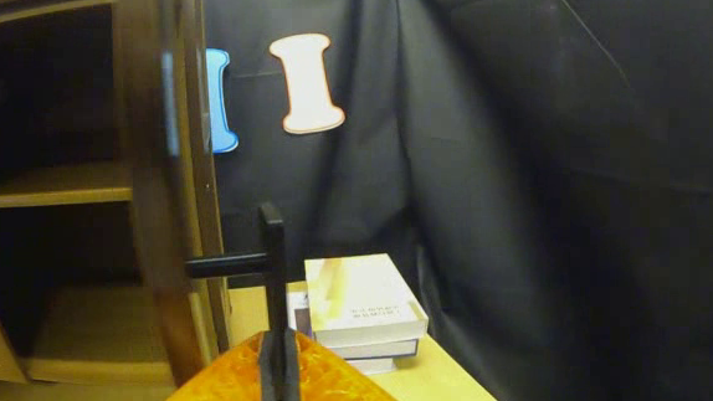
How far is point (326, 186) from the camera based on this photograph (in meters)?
1.181

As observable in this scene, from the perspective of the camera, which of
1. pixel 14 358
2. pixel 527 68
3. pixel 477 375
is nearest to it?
pixel 14 358

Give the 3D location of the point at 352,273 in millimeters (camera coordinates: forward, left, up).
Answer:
(750, 5, -158)

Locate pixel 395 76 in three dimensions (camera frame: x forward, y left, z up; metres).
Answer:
(1.132, -0.128, 0.412)

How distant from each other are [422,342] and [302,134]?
2.375 ft

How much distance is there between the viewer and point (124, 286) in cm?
69.1

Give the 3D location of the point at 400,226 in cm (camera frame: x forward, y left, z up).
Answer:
(120.4, -13.6, -9.0)

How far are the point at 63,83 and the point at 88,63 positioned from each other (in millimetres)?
65

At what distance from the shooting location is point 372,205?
1.201m

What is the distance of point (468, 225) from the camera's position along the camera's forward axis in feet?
3.139

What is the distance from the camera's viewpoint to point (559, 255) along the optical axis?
738 mm

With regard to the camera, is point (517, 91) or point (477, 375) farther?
point (477, 375)

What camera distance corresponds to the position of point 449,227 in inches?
39.90

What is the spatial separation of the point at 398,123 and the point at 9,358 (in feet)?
3.620

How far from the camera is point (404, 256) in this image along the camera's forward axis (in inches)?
47.87

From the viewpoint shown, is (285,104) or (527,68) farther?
(285,104)

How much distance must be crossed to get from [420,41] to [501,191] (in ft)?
1.677

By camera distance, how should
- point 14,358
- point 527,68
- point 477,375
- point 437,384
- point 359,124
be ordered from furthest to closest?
point 359,124, point 477,375, point 527,68, point 437,384, point 14,358

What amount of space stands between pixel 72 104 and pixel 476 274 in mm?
988

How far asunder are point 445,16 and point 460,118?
0.969ft

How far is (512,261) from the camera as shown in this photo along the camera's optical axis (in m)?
0.851

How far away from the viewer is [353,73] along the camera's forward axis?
1.156m

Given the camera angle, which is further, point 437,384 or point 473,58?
point 473,58
